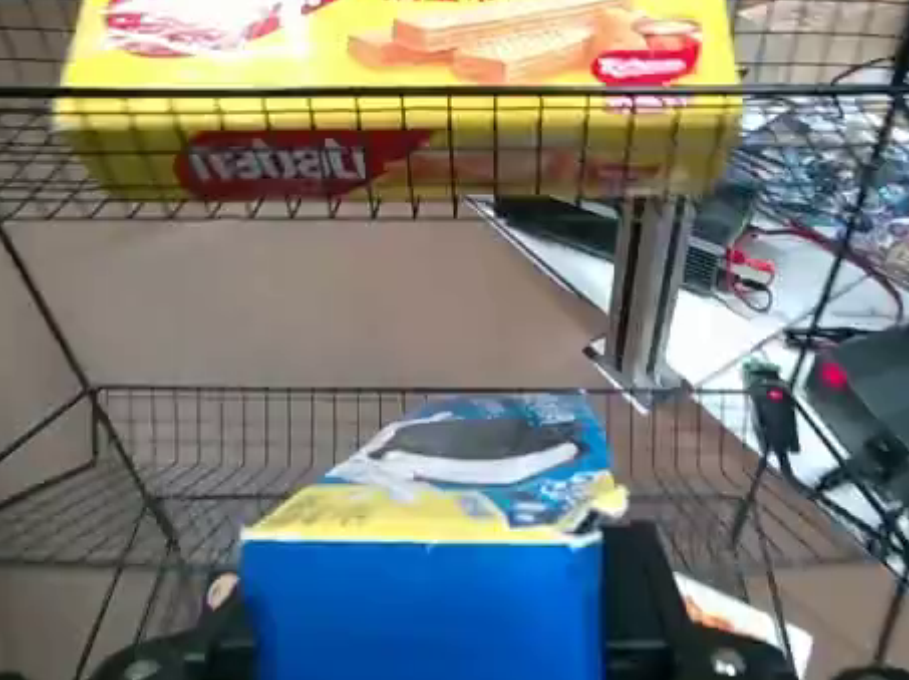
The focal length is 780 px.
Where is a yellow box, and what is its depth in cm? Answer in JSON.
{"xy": [320, 47], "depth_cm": 23.0}
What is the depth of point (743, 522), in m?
0.53
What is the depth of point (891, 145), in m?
0.92
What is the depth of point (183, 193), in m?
0.24
